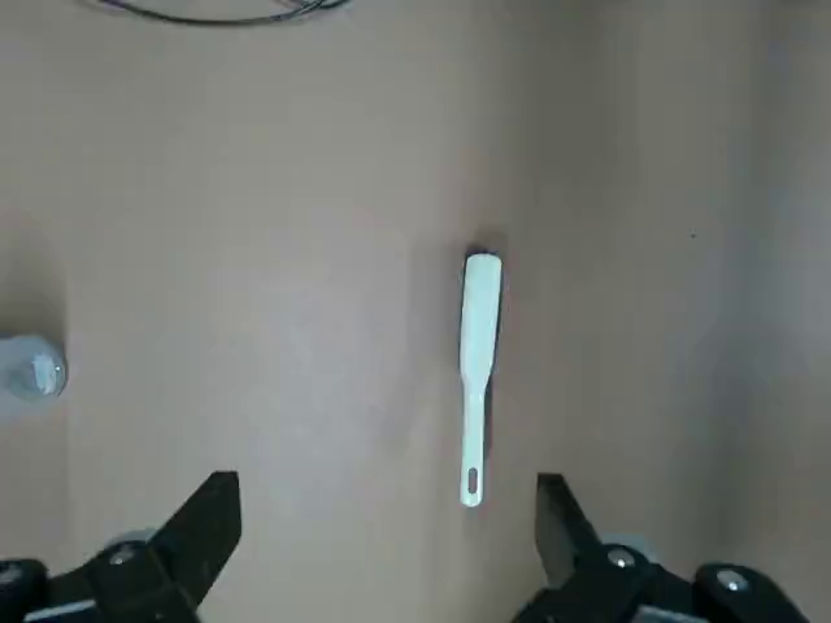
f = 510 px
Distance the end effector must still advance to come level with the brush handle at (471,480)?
Roughly 37.0 centimetres.

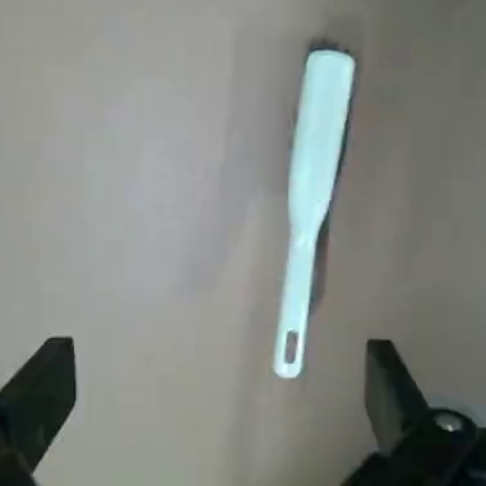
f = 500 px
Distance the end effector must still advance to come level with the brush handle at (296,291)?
Roughly 25.9 centimetres.

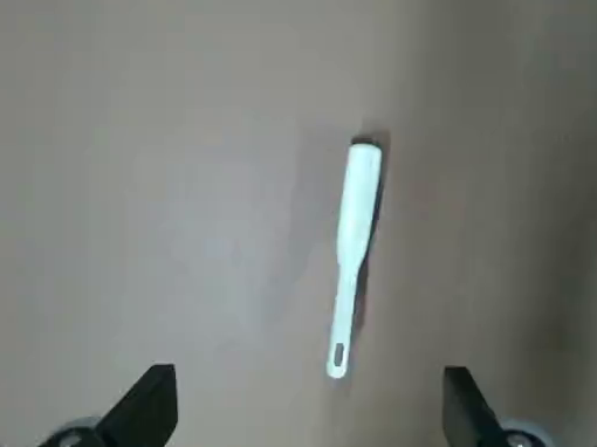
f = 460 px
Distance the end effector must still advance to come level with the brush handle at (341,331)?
Roughly 36.5 centimetres.

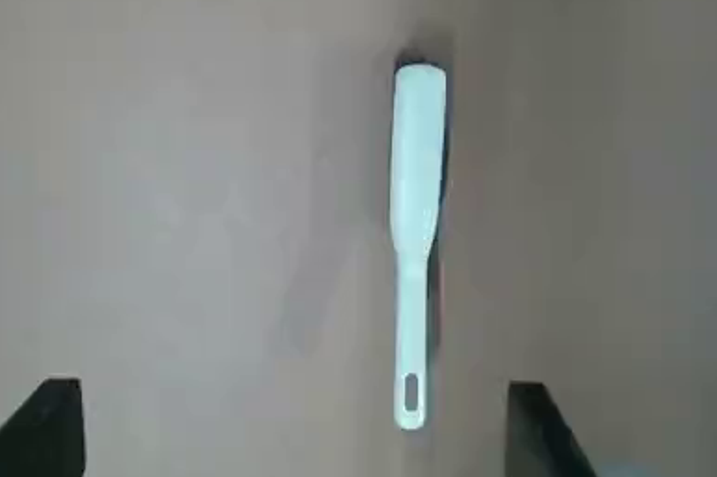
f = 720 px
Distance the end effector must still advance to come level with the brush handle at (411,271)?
Roughly 39.1 centimetres.

